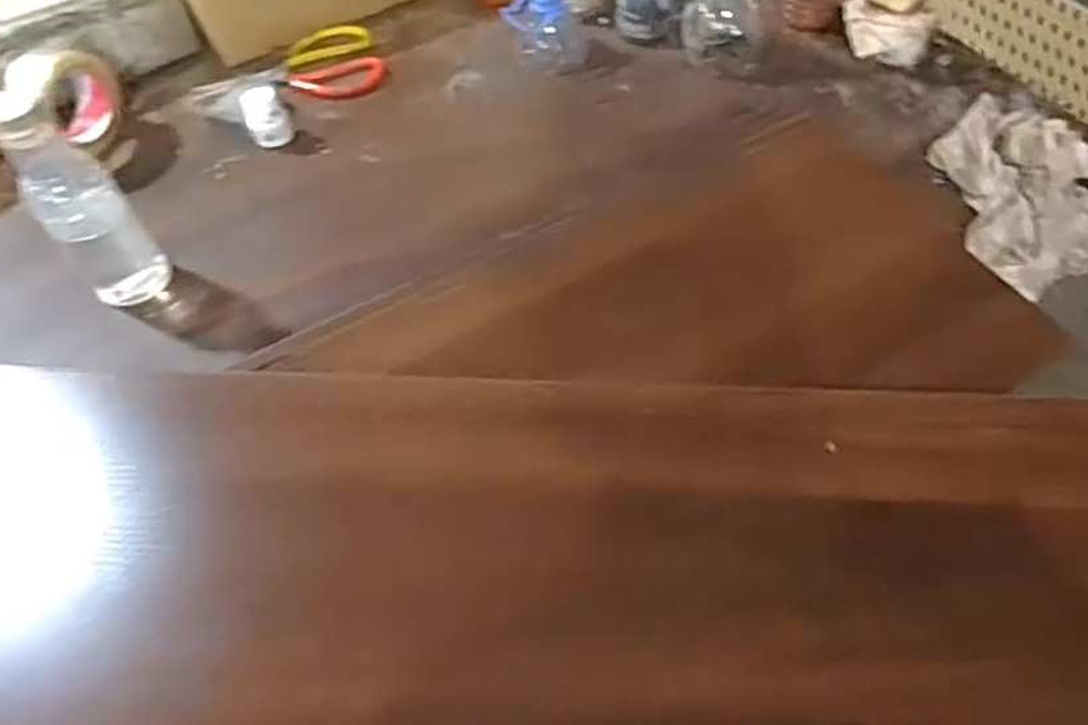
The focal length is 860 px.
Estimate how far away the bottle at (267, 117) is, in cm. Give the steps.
Edge pixels: (261, 85), (274, 149)
Actual size ≈ 7.0 cm
Apparent size = √((274 - 261)² + (149 - 85)²) = 65 px
Depth = focal length × actual size / apparent size = 860 × 7.0 / 65 = 92.6 cm
